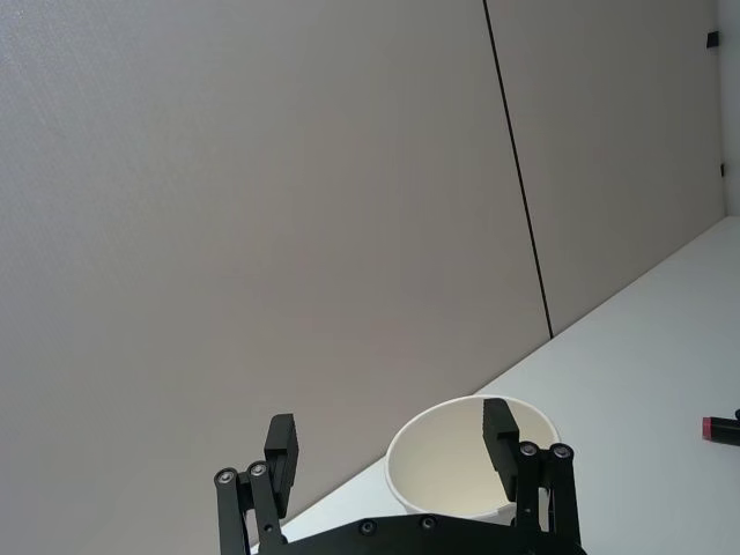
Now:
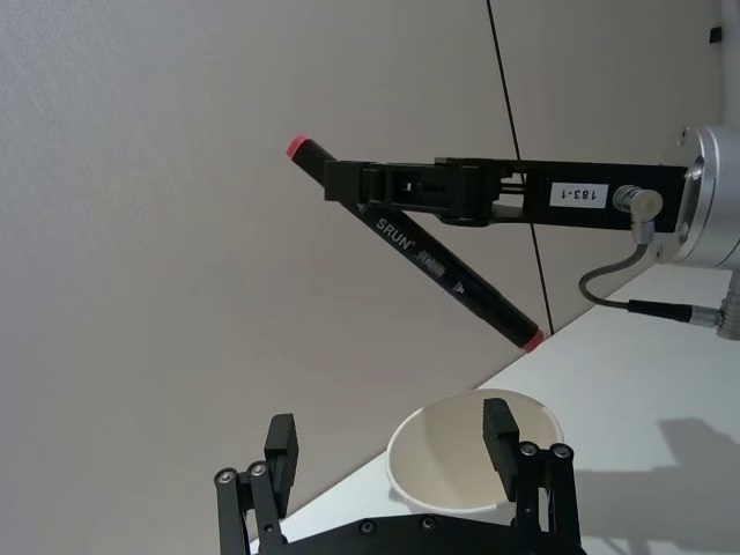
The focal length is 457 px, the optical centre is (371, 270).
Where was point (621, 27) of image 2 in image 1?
[619, 32]
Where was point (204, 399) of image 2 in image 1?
[203, 404]
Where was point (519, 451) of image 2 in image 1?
on the gripper
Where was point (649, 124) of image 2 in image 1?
[647, 128]
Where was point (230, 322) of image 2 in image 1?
[230, 327]
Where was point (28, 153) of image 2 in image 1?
[29, 161]
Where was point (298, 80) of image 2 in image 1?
[297, 87]
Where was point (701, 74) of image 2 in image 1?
[699, 79]
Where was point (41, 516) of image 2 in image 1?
[40, 521]
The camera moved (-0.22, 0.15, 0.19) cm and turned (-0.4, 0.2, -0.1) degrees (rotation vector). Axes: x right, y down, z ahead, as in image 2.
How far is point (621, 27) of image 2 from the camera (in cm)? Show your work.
In image 1: (619, 32)
Lens distortion: small
Without the rotation = (619, 32) rotated by (0.4, -0.2, 0.1) degrees = (618, 29)
Shift in x = 618 - 621 = -3 px, too small to triangulate
Depth ≈ 51.4 cm
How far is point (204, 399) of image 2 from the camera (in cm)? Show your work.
In image 1: (203, 404)
Lens distortion: small
Without the rotation = (203, 404) rotated by (0.4, -0.2, 0.1) degrees = (201, 400)
Shift in x = 201 - 204 = -3 px, too small to triangulate
Depth ≈ 32.5 cm
